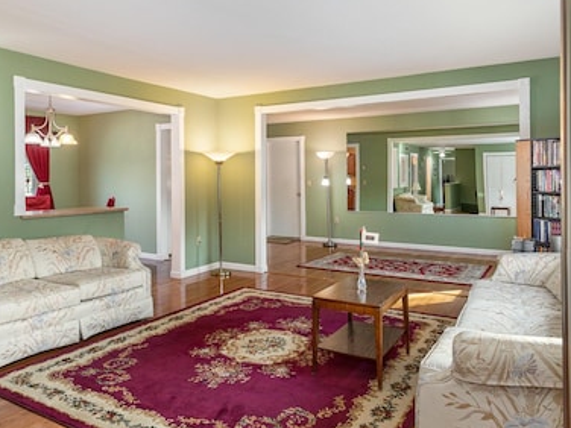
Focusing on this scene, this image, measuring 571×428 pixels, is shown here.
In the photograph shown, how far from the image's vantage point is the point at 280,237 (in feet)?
32.7

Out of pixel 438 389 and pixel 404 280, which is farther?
pixel 404 280

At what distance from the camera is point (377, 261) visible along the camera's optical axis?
7.34 m

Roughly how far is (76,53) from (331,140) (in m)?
5.84

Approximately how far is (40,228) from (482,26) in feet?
14.0

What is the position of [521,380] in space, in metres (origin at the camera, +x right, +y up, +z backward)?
(0.88, -0.62, -1.92)

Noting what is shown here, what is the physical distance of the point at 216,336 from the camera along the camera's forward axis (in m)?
3.95

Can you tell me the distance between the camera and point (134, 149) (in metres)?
7.60

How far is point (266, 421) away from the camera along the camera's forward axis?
264 centimetres

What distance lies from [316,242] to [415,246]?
1883mm

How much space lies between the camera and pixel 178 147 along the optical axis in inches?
240

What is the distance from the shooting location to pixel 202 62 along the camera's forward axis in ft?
15.4

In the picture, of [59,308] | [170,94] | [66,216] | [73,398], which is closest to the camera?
[73,398]

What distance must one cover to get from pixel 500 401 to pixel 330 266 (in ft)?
16.5

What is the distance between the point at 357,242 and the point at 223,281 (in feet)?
12.3

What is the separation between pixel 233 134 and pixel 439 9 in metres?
3.75

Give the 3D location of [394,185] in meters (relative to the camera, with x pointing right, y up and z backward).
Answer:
(1.95, 0.53, -8.84)

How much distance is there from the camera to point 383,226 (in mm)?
8879

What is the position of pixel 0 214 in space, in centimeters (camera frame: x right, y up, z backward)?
(-252, -1, -407)

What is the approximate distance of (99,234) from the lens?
200 inches

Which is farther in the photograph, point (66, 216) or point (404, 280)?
point (404, 280)

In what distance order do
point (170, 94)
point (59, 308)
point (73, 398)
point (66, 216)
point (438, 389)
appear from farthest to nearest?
point (170, 94) > point (66, 216) > point (59, 308) > point (73, 398) > point (438, 389)

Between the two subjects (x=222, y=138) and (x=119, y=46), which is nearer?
(x=119, y=46)
